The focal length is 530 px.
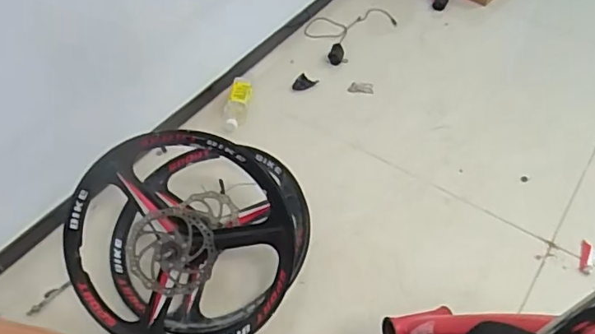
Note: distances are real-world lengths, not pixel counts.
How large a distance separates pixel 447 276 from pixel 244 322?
1.378 ft

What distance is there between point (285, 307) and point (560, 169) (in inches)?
29.50

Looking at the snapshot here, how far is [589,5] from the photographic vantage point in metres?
1.785

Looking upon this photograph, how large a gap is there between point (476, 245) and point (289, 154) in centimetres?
50.0

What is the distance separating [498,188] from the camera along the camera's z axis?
49.46 inches

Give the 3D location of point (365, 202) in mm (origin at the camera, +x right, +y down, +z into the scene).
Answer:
(159, 83, 1229)

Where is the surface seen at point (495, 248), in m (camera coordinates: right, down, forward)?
(0.434, 0.179, 1.142)

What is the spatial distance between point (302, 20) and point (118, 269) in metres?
0.940

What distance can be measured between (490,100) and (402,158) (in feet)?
1.105

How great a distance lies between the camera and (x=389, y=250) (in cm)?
111.8

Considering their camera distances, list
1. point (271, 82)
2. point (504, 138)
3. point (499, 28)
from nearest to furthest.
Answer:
point (504, 138)
point (271, 82)
point (499, 28)

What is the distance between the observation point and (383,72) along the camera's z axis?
1508 mm

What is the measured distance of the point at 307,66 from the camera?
4.976 ft

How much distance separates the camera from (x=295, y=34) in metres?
1.606

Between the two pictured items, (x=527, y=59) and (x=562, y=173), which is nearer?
(x=562, y=173)

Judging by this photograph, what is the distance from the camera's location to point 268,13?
158.4 centimetres

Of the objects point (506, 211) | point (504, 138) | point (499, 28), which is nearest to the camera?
point (506, 211)

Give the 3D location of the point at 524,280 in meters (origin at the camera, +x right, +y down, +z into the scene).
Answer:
(0.475, 0.237, 1.087)

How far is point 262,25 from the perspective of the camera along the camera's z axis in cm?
158.4

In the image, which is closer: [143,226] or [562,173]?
[143,226]

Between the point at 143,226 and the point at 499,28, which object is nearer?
the point at 143,226

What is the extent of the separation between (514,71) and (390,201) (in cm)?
64.1

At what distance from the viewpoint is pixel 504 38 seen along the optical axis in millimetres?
1670
